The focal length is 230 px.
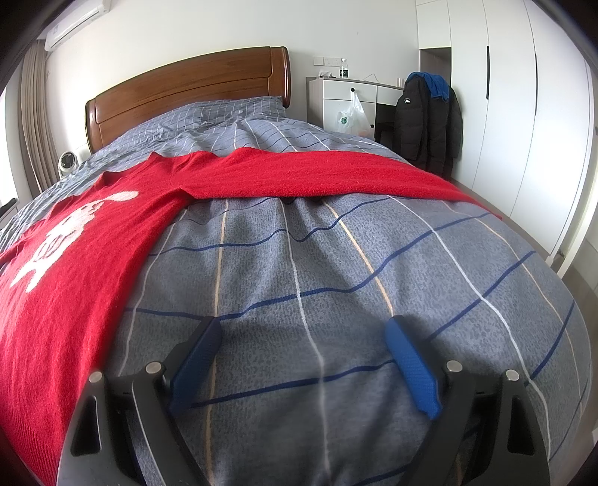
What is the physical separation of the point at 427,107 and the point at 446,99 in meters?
0.195

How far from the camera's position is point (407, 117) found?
1291 mm

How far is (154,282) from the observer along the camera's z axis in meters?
0.117

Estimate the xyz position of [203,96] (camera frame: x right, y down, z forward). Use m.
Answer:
(-0.737, -1.194, 1.306)

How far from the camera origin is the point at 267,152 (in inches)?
11.12

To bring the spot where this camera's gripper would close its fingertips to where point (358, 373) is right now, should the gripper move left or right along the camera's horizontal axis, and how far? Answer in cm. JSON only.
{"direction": "right", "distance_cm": 2.1}

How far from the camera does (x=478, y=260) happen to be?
103 mm

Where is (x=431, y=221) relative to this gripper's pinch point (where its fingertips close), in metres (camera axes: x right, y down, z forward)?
(0.083, -0.059, 0.003)

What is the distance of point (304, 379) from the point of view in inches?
3.15

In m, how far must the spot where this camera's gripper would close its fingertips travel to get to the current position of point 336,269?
0.035

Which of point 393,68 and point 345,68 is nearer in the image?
point 345,68

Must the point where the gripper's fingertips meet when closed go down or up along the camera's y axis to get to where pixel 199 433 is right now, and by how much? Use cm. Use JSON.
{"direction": "down", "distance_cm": 2.8}

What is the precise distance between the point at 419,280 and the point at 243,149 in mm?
279

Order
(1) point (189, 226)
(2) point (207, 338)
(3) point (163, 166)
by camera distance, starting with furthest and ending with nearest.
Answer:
(3) point (163, 166)
(1) point (189, 226)
(2) point (207, 338)

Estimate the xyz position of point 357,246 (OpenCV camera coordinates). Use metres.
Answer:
(0.033, -0.006, 0.137)

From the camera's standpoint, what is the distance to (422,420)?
0.198 ft

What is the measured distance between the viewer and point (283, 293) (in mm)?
115

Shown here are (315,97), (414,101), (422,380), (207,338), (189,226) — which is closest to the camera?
(422,380)

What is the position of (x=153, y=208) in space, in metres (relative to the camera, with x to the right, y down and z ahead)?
(-0.147, -0.047, 0.190)

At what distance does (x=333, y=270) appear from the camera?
0.129m

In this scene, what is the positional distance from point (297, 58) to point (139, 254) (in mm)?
2059

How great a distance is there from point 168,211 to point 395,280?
0.193 meters

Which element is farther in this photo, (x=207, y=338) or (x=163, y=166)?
(x=163, y=166)

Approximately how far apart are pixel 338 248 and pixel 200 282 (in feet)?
0.277

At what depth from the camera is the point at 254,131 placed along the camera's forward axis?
1.565ft

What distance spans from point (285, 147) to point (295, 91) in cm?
174.2
